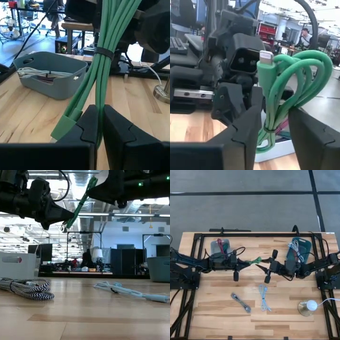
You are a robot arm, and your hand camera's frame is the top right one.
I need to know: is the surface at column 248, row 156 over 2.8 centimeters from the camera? yes
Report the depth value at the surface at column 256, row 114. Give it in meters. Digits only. 0.092
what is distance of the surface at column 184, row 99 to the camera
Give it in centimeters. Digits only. 21.2
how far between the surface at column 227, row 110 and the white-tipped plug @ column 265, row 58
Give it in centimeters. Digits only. 12.3
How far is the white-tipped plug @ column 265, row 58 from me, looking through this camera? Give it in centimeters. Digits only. 9.4
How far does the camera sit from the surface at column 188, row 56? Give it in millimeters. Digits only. 894
